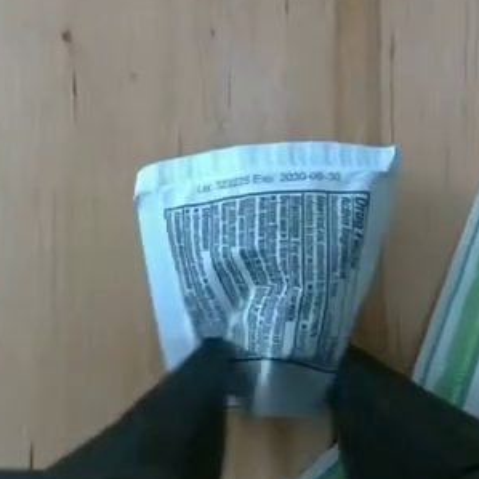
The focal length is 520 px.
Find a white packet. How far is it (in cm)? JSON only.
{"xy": [266, 261], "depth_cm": 8.2}
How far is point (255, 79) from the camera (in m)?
0.096
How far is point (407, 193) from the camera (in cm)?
9.5
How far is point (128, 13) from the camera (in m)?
0.097
